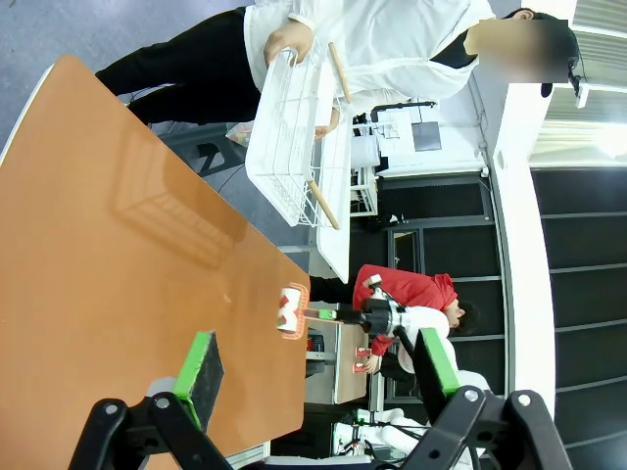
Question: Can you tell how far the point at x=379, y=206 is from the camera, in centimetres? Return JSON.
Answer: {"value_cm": 452}

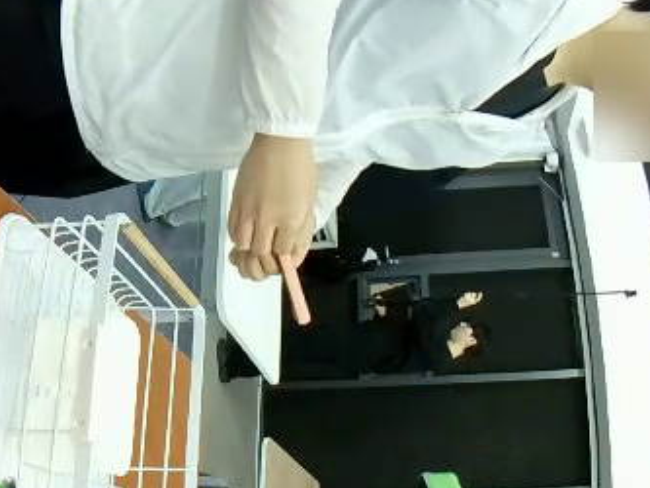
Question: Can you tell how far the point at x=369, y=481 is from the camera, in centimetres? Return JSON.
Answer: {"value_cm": 397}

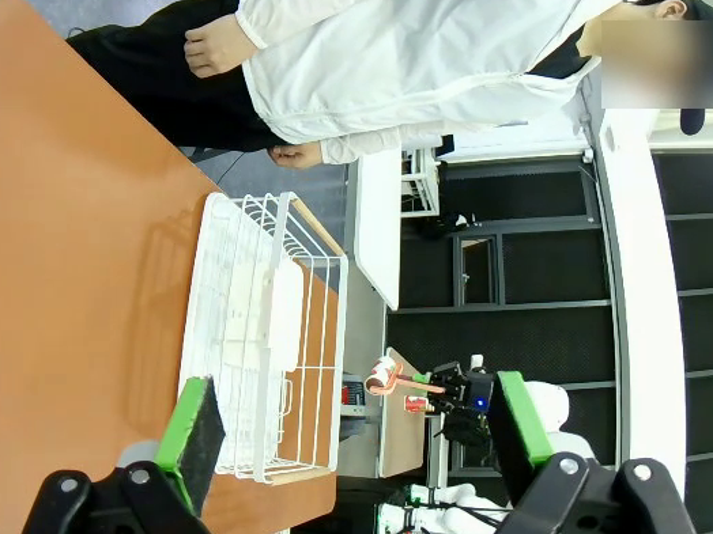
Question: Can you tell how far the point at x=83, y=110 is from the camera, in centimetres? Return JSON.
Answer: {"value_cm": 48}

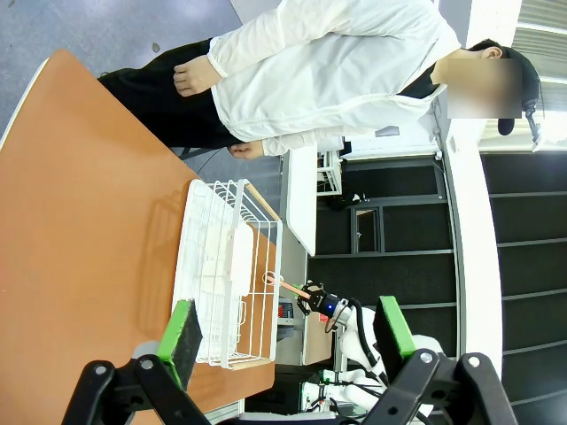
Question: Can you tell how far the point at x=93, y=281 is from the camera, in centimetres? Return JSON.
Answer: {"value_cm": 44}

